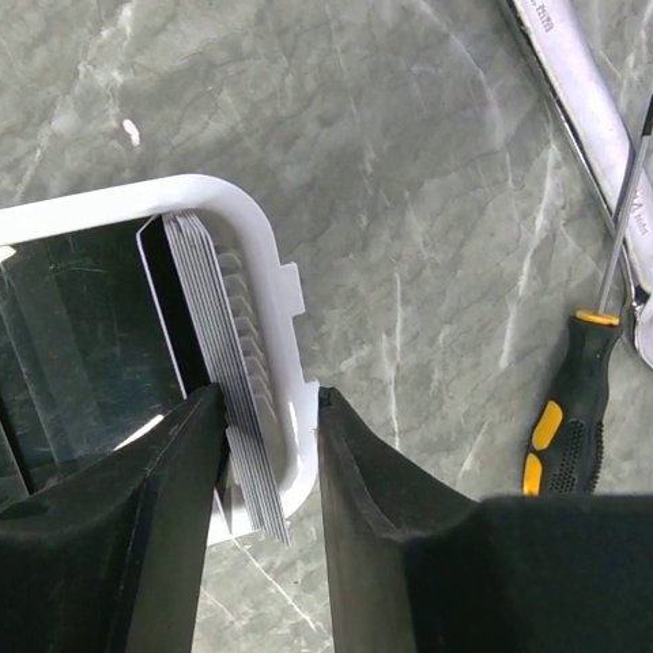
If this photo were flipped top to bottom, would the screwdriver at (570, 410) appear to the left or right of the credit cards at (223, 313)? Right.
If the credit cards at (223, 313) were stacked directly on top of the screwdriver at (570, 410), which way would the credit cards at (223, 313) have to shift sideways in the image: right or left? Right.
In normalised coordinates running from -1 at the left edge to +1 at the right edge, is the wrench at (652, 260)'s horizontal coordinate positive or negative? Positive.
